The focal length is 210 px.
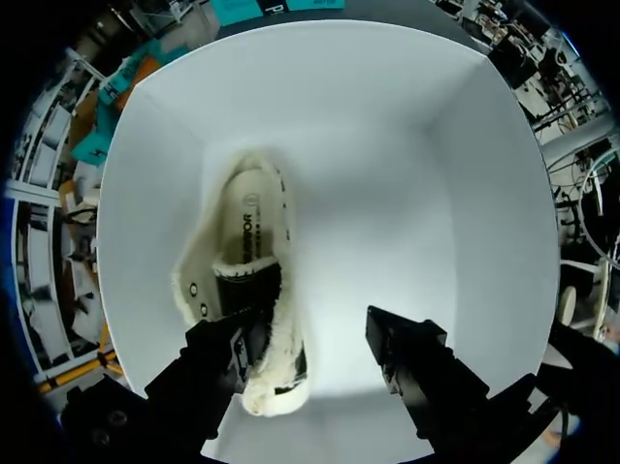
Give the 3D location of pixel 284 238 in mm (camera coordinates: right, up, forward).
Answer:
(-16, -4, 131)

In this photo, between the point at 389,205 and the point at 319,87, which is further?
the point at 389,205

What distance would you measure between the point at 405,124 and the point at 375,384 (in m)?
0.32

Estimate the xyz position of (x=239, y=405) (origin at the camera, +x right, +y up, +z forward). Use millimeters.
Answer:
(-97, -226, 184)

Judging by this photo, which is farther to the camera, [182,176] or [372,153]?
[372,153]

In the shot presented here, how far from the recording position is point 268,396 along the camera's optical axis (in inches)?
5.25

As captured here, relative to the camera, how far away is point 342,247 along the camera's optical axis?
0.20 metres

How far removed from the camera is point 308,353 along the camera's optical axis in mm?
198

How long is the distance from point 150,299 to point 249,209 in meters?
0.12

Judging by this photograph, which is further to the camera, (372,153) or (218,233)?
(372,153)

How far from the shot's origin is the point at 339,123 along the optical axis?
213 mm

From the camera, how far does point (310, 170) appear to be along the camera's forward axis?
213 millimetres

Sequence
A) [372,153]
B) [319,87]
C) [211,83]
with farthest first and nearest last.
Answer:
[372,153], [319,87], [211,83]

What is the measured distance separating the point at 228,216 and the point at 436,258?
22.3 cm

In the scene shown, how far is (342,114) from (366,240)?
14.0cm

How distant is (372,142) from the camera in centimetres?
21.1

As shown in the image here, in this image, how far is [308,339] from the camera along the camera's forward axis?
7.83 inches

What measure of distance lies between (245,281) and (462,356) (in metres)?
0.26

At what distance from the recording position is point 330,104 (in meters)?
0.18

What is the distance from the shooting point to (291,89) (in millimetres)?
153

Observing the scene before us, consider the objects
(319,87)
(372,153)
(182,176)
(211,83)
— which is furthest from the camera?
(372,153)

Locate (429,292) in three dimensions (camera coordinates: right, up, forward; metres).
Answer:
(0.133, -0.067, 0.195)

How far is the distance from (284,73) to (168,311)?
222 millimetres
